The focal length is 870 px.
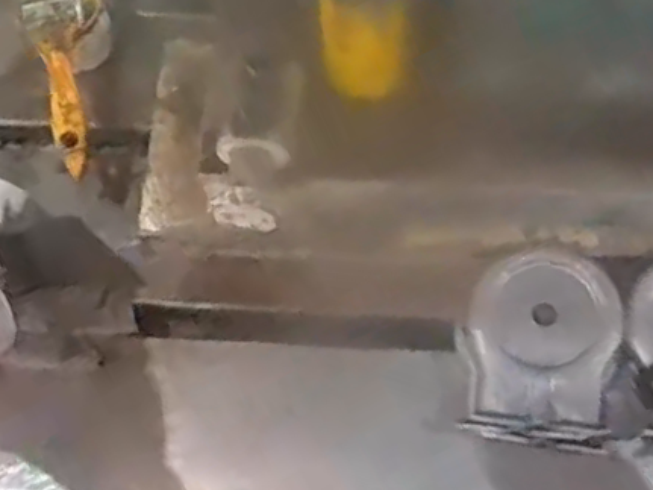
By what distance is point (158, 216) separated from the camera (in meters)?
0.624

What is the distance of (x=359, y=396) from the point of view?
23.85 inches

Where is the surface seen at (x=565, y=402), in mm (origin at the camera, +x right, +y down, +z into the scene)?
(148, 98, 532)

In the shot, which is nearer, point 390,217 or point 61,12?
point 390,217

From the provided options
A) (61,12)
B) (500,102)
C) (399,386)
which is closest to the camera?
(500,102)

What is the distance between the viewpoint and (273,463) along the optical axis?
600 mm

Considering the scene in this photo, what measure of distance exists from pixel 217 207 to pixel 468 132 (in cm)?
17.9

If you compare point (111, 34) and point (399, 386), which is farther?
point (111, 34)

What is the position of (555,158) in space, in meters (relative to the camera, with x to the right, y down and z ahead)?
(0.144, -0.054, 0.550)

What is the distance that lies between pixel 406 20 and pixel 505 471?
0.988 ft

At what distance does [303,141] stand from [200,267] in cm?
12.0

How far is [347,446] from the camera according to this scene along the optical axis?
1.972 ft

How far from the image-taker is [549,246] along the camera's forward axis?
1.897ft

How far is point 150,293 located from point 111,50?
21.9 cm

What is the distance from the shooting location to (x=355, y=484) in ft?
1.953

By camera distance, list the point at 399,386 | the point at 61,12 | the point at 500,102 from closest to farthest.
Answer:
the point at 500,102, the point at 399,386, the point at 61,12

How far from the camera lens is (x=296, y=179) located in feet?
2.009

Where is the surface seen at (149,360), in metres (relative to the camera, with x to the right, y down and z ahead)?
(-0.127, 0.083, 0.624)

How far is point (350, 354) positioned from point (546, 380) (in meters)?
0.142

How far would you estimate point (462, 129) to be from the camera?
0.567 m

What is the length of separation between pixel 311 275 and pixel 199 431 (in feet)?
0.445

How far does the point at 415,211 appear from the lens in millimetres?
605

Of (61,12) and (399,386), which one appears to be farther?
(61,12)
